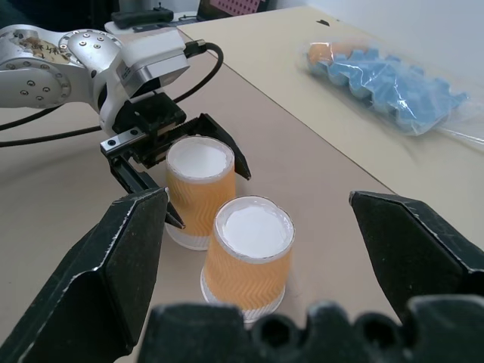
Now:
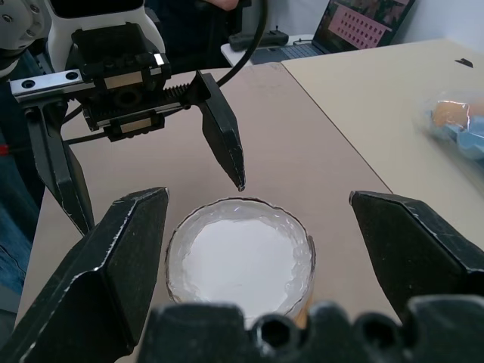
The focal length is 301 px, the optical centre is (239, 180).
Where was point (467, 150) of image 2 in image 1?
[335, 78]
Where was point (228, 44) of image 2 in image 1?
[112, 22]
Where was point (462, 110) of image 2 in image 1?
[327, 47]
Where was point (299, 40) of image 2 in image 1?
[184, 16]
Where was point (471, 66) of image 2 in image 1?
[328, 25]
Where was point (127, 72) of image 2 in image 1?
moved
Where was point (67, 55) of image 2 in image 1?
moved
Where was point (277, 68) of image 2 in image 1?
hidden
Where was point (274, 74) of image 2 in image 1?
hidden
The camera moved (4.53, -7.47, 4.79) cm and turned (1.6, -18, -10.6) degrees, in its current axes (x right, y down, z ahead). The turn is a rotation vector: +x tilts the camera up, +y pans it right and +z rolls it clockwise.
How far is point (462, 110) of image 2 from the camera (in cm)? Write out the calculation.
Match in image 1: (327, 47)
Lens distortion: small
With the camera's turn undone = (327, 47) rotated by (-1.6, 18, 10.6) degrees = (470, 66)
Shift in y = 66 - 110 = -44 px
Pixels from centre = 66 - 180 = -114 px
Depth = (focal length * move down - pixels from centre * move ahead) / shift = (301 * (-7.47) - (-114) * 4.79) / (-44) = (-2248.47 - (-546.06)) / (-44) = -1702.41 / (-44) = 38.7 cm
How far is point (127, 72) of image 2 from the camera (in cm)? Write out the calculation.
Match in image 1: it moved, so can't triangulate
Estimated depth: about 14.8 cm
